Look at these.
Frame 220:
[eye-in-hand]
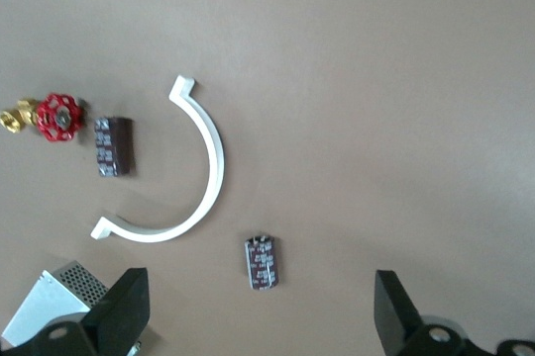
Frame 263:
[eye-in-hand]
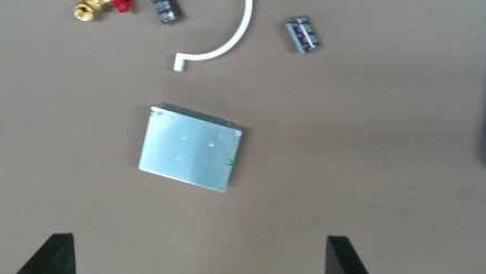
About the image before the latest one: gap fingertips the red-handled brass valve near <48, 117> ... 33 centimetres
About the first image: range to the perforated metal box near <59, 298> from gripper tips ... 34 centimetres
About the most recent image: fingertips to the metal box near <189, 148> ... 45 centimetres
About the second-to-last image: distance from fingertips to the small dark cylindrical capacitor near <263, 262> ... 22 centimetres
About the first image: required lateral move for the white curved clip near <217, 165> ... Left
